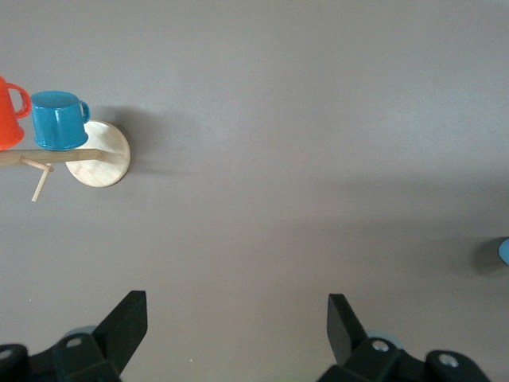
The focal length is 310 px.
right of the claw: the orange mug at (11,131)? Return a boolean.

False

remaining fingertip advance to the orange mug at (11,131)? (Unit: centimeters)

Around 20.2 cm

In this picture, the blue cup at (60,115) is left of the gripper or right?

Left

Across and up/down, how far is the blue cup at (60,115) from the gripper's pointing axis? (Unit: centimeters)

27.9 cm left / 15.2 cm up

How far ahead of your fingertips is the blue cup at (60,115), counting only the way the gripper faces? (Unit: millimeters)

Around 299 mm

